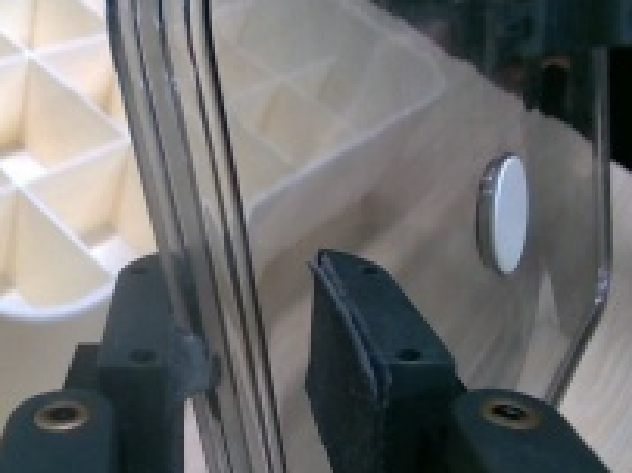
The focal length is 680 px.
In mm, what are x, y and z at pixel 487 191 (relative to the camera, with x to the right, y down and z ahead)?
(59, -16, 258)

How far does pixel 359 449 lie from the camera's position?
83mm

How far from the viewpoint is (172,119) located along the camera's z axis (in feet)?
0.264

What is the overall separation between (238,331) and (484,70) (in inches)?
8.35

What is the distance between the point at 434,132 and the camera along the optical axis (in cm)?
23.5

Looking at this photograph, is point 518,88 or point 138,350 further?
point 518,88

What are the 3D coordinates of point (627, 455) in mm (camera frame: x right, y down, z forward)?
(142, 103, 343)

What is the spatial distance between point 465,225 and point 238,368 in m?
0.172

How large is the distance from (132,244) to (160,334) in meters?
0.216

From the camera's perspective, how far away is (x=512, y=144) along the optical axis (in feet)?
0.938

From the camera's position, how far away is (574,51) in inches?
12.61

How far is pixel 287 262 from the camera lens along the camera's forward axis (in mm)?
163

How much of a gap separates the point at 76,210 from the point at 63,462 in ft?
0.702

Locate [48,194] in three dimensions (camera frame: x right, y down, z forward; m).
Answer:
(-0.098, -0.016, 0.237)

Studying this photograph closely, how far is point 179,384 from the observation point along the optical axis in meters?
0.082

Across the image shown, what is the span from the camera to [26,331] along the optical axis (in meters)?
0.157

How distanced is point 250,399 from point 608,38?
0.934 feet

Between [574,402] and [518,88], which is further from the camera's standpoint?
[574,402]

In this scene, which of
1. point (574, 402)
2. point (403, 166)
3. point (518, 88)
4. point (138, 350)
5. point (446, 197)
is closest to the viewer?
point (138, 350)

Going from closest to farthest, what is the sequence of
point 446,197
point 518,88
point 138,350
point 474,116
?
point 138,350
point 446,197
point 474,116
point 518,88

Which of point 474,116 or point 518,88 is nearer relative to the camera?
point 474,116

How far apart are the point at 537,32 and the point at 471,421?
262 millimetres

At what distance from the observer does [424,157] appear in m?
0.228
